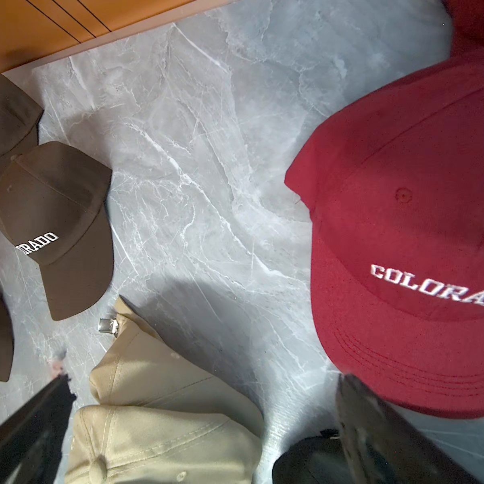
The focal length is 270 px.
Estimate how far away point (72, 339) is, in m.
0.416
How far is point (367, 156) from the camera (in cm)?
16.7
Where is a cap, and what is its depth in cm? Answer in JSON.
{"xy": [444, 180], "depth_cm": 14.1}
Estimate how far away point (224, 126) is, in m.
0.324
